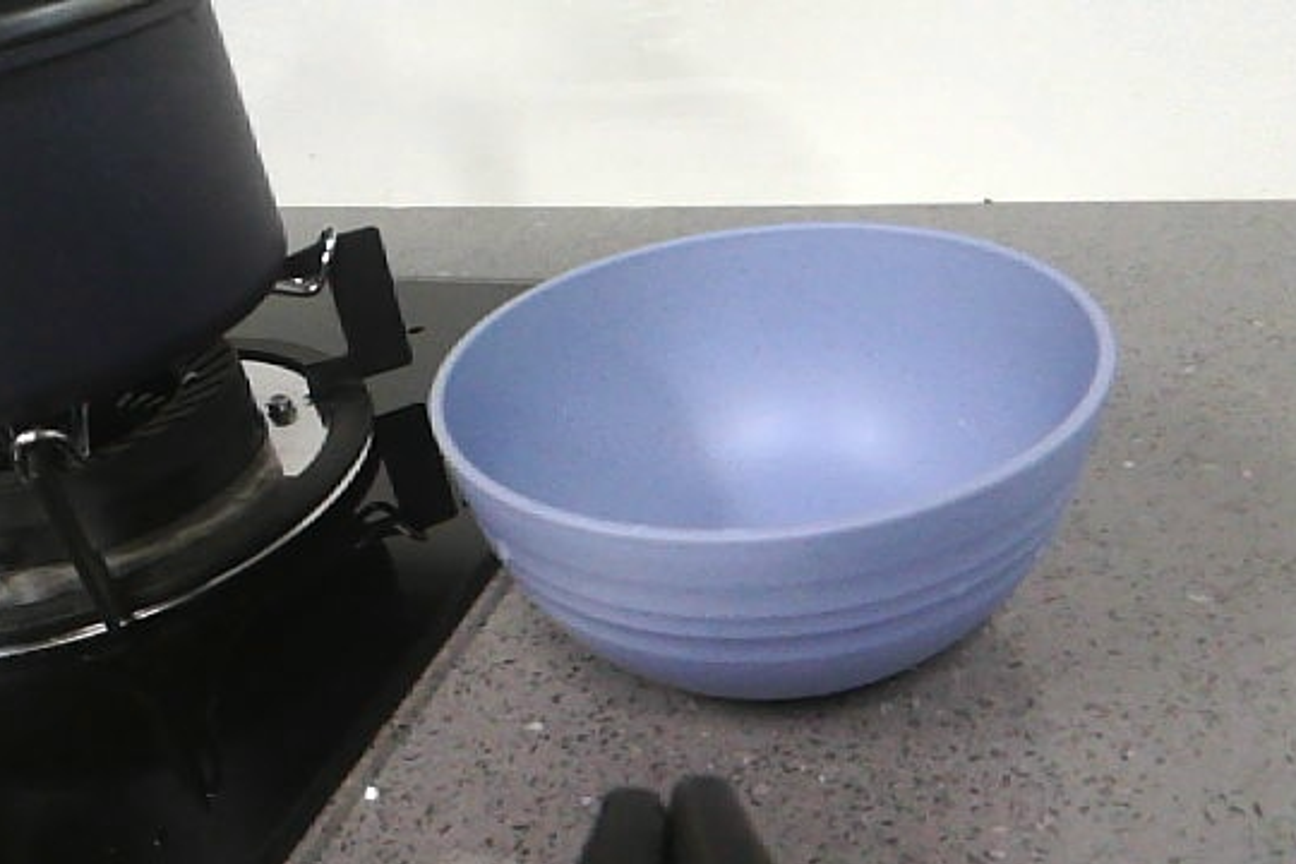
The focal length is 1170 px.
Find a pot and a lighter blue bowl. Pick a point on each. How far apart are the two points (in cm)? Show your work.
Pot: pixel (87, 210), depth ≈ 27.8 cm
Lighter blue bowl: pixel (771, 457), depth ≈ 33.0 cm
Gap in the image plane ≈ 17.3 cm
Depth gap = 33.0 - 27.8 = 5.2 cm
Total distance = √(gap in the image plane² + depth gap²) = √(17.3² + 5.2²) = 18.1 cm
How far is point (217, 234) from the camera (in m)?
0.310
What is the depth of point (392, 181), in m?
0.601
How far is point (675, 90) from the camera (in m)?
0.534
